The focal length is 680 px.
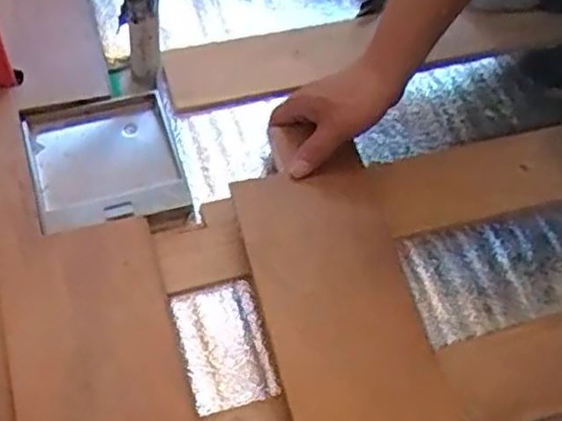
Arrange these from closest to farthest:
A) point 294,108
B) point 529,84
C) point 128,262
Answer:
1. point 128,262
2. point 294,108
3. point 529,84

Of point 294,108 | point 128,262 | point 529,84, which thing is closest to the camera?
point 128,262

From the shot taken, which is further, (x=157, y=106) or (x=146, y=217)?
(x=157, y=106)

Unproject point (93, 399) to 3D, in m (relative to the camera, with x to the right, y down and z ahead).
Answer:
(-0.147, 0.148, 0.528)

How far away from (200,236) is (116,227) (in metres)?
0.080

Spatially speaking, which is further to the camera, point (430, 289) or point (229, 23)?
point (229, 23)

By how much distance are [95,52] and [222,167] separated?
0.591 ft

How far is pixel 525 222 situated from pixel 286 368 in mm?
290

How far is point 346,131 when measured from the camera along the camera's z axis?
62.6 centimetres

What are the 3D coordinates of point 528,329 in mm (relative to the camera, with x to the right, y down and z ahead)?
(224, 109, 638)

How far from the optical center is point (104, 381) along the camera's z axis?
53.6 cm

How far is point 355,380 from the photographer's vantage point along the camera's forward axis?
559 millimetres

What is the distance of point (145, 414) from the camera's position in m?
0.526

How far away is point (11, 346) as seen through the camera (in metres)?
0.540

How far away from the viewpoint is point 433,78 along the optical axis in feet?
2.458

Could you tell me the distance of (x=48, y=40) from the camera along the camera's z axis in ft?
2.268

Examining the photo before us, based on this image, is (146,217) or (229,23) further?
(229,23)

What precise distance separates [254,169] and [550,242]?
29.4 centimetres

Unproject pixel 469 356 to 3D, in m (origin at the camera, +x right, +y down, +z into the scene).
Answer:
(0.167, 0.129, 0.619)

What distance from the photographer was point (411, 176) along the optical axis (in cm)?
75.0

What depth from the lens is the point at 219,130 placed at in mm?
690

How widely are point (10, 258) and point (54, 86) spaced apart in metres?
0.184

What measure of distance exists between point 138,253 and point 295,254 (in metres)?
0.139
